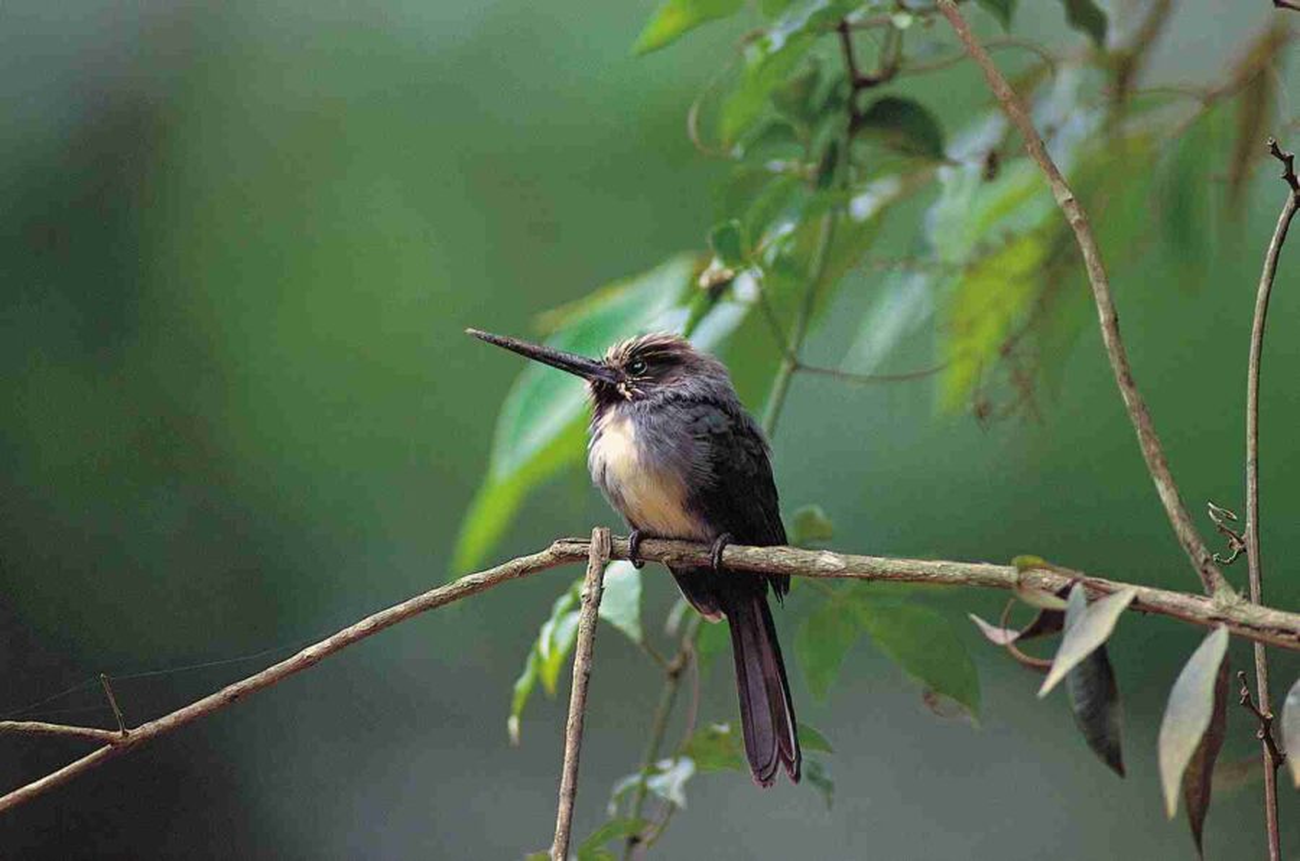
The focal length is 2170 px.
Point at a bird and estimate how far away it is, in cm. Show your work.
Pixel: (696, 499)
Endpoints: (623, 343), (796, 780)
Apparent size = √((796 - 623)² + (780 - 343)²) = 470 px
Actual size ≈ 14.6 cm
Depth = focal length × actual size / apparent size = 2170 × 14.6 / 470 = 67.4 cm
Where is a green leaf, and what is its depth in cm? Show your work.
Pixel: (562, 396)
Endpoints: (452, 567), (692, 257)
Apparent size = √((692 - 452)² + (567 - 257)²) = 392 px
Actual size ≈ 12.8 cm
Depth = focal length × actual size / apparent size = 2170 × 12.8 / 392 = 70.9 cm
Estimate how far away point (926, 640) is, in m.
0.577
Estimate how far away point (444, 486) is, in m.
0.948
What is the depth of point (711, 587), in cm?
63.7
